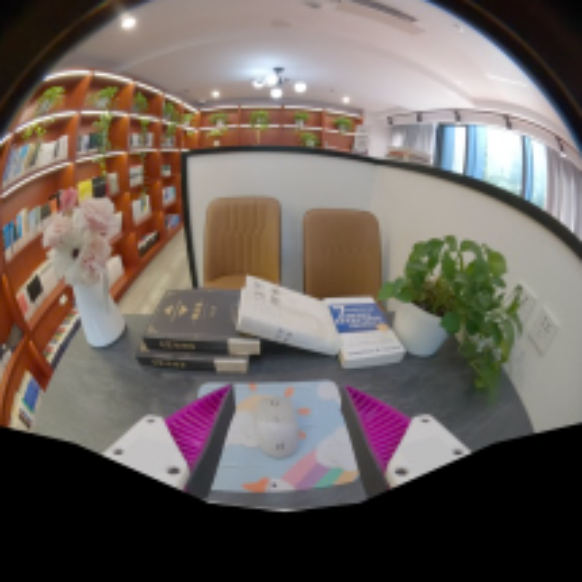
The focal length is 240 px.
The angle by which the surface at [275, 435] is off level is 28°.
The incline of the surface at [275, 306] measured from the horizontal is 22°.
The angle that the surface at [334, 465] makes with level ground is 0°.
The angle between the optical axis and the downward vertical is 57°.
